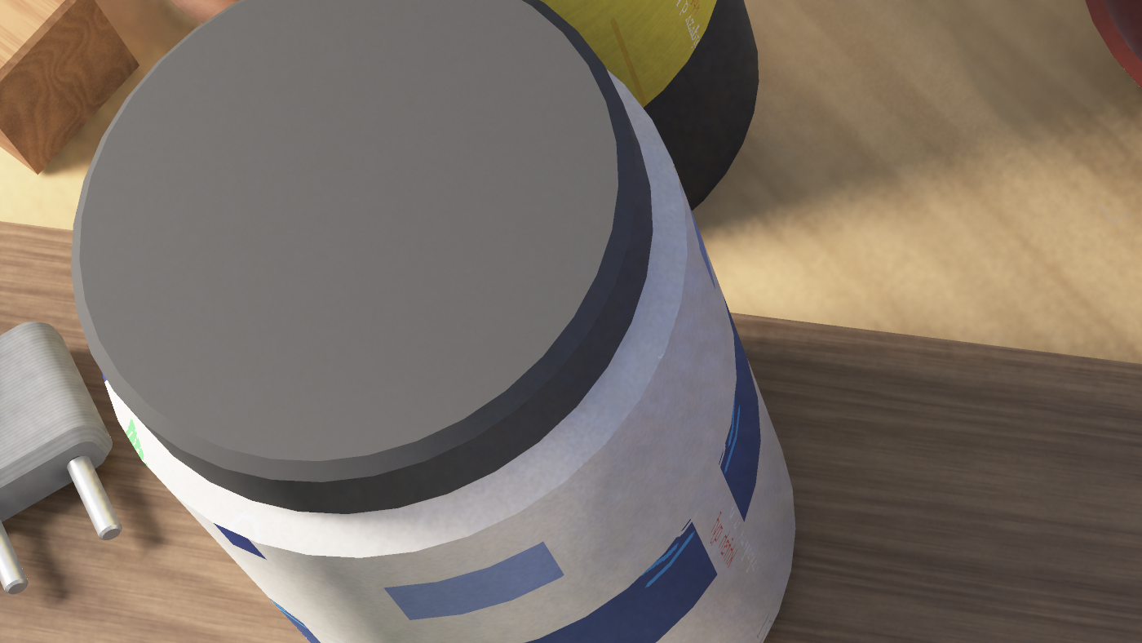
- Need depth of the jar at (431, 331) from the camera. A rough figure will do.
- 34 cm
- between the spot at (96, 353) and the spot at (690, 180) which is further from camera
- the spot at (690, 180)
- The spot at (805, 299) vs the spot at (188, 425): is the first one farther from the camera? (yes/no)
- yes
